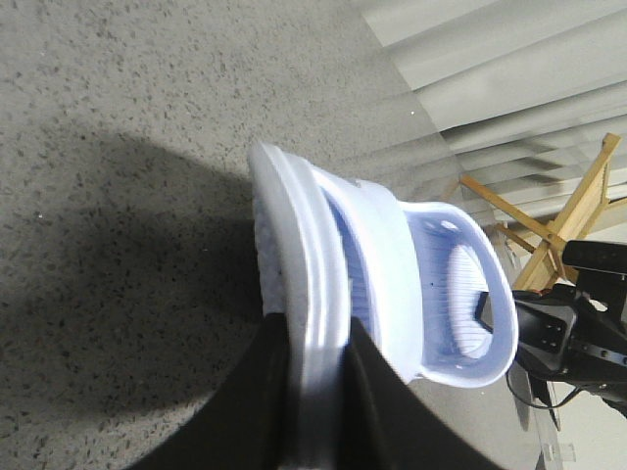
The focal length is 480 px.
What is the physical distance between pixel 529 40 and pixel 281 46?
1.403 feet

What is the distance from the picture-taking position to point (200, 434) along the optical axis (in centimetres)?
6.7

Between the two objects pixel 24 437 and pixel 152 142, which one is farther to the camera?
pixel 152 142

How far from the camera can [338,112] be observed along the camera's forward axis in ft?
1.38

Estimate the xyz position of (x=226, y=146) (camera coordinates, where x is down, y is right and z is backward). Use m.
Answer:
(-0.037, -0.046, -0.254)

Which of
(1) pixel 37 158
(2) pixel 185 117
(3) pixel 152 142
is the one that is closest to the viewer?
(1) pixel 37 158

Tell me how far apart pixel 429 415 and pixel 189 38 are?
0.22 meters

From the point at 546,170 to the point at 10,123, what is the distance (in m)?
1.15

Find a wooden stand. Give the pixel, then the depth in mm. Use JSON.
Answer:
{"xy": [568, 206], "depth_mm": 857}

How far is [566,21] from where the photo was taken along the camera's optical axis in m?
0.60

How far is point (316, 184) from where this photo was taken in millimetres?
117

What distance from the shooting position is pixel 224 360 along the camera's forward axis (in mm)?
219

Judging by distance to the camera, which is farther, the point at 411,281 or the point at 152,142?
the point at 152,142

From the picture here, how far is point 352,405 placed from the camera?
0.09 metres

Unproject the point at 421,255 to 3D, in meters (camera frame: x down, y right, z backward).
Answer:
(0.020, 0.055, -0.246)

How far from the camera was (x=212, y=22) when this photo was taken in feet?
0.87

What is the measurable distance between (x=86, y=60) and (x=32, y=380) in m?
0.11

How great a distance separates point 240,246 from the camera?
0.25 m
